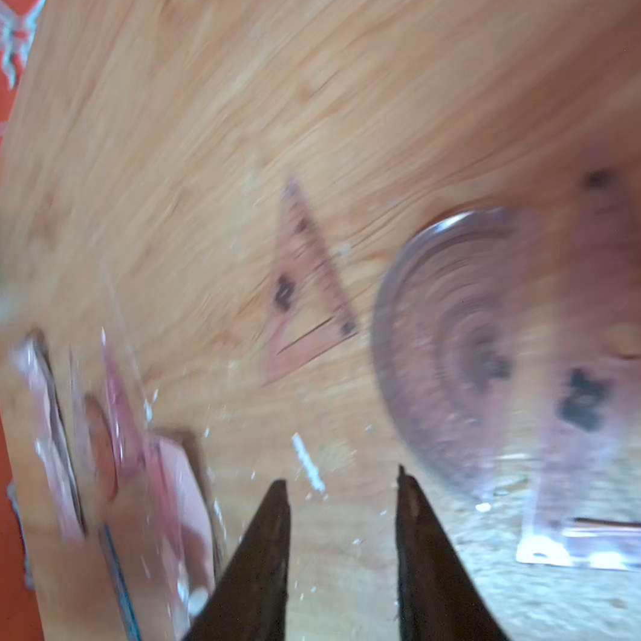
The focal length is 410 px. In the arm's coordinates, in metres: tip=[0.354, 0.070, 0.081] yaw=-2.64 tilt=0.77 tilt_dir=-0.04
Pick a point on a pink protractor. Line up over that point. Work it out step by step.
Pink protractor: at (443, 349)
Spot straight below the gripper: (469, 403)
Error right in the image ≈ -0.011 m
Error up in the image ≈ 0.017 m
Image right, in the arm's axes = (cos(yaw), sin(yaw)) = (cos(-2.64), sin(-2.64)) = (-0.877, -0.481)
Image up, in the arm's axes = (-sin(yaw), cos(yaw)) = (0.481, -0.877)
Move = error right × image right + error up × image up = -0.011 × (-0.877, -0.481) + 0.017 × (0.481, -0.877) = (0.018, -0.010) m
Goal = tip + move = (0.354, 0.070) + (0.018, -0.010) = (0.372, 0.060) m
Length of the move = √(0.018² + (-0.010)²) = 0.021 m
Lined up before the move (within 0.02 m)? 0.021 ≥ 0.02, so no
